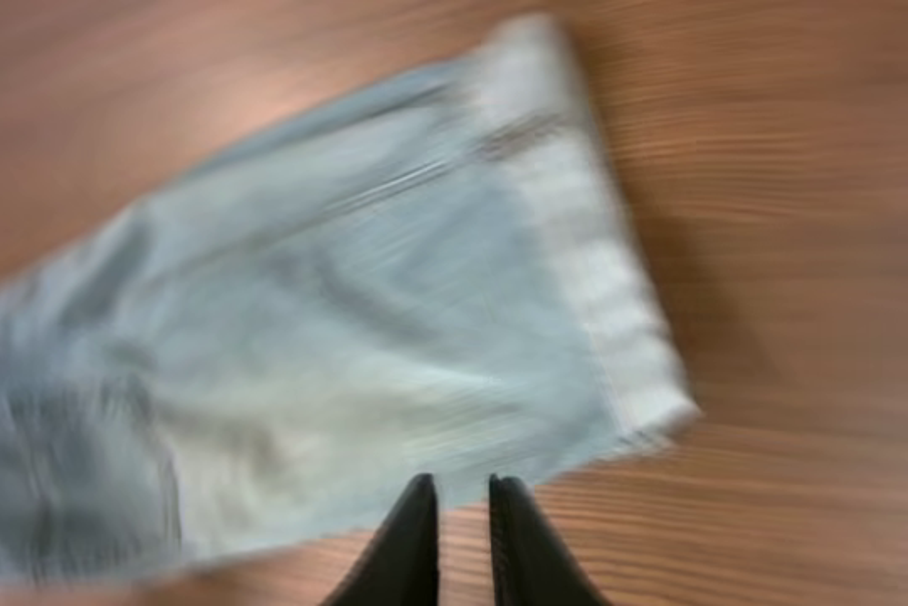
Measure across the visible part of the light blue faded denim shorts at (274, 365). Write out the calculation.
True size ≈ 22.8 cm
Opposite edges: (204, 166), (332, 531)
Size in pixels = √((332 − 204)² + (531 − 166)²) = 387 px
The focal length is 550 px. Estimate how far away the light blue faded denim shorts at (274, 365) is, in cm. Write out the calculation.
Distance from the camera = focal length × true size ÷ size in pixels = 550 × 22.8 ÷ 387 = 32.4 cm
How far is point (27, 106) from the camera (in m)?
0.353
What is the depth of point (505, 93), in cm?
24.4
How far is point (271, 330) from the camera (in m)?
0.315
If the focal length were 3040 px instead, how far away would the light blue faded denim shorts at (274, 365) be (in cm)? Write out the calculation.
Distance from the camera = focal length × true size ÷ size in pixels = 3040 × 22.8 ÷ 387 = 179.1 cm
